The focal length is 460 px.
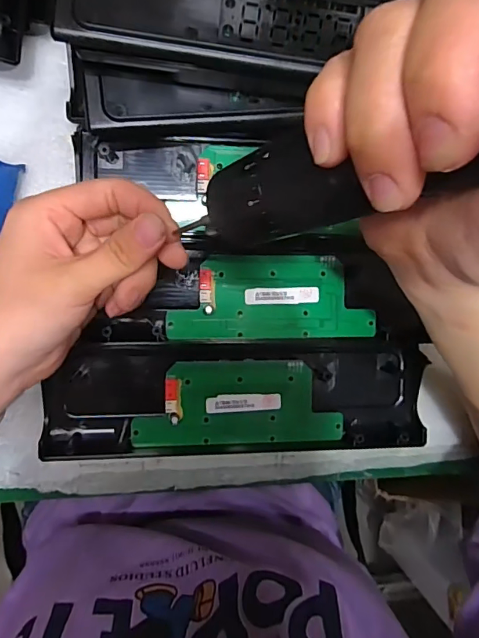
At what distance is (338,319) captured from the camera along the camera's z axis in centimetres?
30.7

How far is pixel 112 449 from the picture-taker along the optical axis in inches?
11.35

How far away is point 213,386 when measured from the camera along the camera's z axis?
29.8cm

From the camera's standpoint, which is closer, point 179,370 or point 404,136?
point 404,136

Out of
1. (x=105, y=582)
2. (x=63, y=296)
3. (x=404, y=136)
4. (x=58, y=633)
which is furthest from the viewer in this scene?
(x=105, y=582)

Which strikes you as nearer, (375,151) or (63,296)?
(375,151)

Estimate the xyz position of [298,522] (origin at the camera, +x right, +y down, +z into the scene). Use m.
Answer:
(0.051, 0.178, 0.411)

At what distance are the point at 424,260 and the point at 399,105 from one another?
0.196 feet

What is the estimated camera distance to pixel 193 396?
29.5cm

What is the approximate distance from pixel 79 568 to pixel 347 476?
7.35 inches

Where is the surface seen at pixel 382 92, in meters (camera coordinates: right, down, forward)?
(0.034, -0.054, 0.108)

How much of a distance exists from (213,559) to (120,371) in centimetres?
12.8

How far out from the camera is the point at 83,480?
1.002 feet

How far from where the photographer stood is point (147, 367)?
29.8 centimetres

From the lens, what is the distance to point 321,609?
0.25m

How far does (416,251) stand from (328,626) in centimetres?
19.8

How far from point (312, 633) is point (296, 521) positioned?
17.9 cm

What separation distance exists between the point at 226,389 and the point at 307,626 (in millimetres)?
131

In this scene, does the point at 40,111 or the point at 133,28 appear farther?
the point at 40,111

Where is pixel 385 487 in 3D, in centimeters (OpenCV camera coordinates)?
(28.4, 32.9, 92.3)

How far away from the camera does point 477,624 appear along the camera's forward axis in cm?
25.6

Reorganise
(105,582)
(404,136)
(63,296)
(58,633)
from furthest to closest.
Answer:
(105,582)
(58,633)
(63,296)
(404,136)

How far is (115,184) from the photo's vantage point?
0.22 meters
